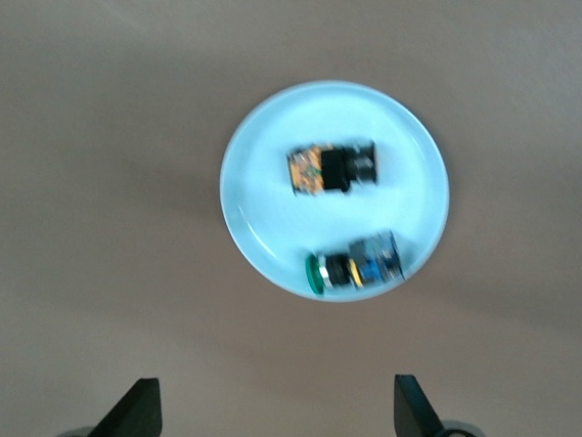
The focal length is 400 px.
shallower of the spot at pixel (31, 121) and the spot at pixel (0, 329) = The spot at pixel (31, 121).
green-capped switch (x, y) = (355, 270)
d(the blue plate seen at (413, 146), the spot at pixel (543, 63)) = 10.4 centimeters.
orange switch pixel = (331, 168)
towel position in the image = Not visible.
